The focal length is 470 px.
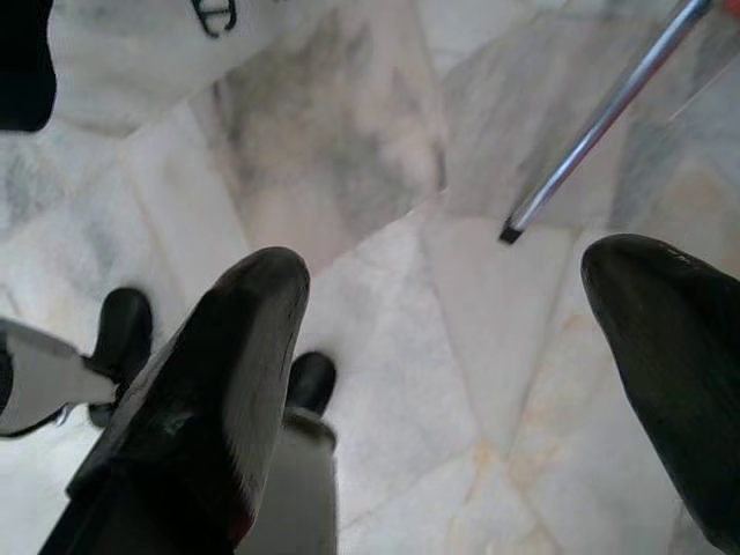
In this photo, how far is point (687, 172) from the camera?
0.612m

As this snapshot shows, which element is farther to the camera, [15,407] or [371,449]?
[371,449]

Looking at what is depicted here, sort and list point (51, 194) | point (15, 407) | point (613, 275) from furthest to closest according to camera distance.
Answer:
1. point (51, 194)
2. point (15, 407)
3. point (613, 275)

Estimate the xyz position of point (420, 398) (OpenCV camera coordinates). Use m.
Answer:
(0.064, 0.165, 0.612)

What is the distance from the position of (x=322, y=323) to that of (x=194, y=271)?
176mm

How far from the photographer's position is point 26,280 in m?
0.588

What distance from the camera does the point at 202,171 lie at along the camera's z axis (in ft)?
1.938

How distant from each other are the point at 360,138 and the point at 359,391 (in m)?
0.329

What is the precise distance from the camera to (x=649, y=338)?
0.255 feet

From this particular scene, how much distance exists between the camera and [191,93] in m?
0.588

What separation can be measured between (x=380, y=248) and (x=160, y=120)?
1.064 feet

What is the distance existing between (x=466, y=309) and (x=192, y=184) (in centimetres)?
38.8

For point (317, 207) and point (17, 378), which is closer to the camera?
point (17, 378)

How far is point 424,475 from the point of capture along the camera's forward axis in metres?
0.617

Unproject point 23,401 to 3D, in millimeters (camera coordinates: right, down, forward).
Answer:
(-280, 103, 371)

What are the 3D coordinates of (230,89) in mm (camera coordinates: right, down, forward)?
(-180, -234, 590)

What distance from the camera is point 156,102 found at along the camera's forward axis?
0.587 meters

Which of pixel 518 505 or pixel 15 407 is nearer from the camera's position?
pixel 15 407

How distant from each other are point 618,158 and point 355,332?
1.357 feet

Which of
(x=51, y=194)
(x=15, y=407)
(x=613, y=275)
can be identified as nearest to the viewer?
(x=613, y=275)

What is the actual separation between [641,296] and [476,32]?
24.28 inches

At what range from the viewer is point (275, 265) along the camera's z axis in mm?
87

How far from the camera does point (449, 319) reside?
60.9 centimetres
